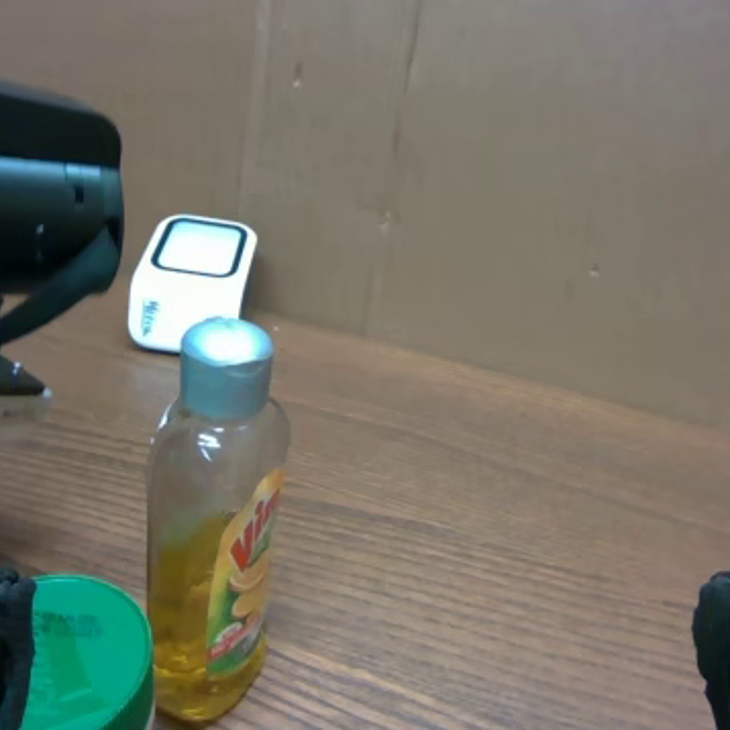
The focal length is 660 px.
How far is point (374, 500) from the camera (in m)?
0.423
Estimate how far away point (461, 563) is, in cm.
38.3
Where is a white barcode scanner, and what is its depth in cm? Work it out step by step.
Position in the image: (192, 270)
Edge pixels: (134, 271), (241, 297)
Size in pixels = sqrt((241 - 134)^2 + (297 - 271)^2) = 110 px
True size: about 9.0 cm
Depth = focal length * true size / size in pixels = 660 * 9.0 / 110 = 54.0 cm
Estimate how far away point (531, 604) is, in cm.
36.3
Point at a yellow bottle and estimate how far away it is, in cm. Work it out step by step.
Position in the image: (225, 427)
Edge pixels: (147, 512), (274, 526)
Size in pixels = sqrt((274 - 147)^2 + (526 - 512)^2) = 128 px
True size: about 4.5 cm
Depth = focal length * true size / size in pixels = 660 * 4.5 / 128 = 23.2 cm
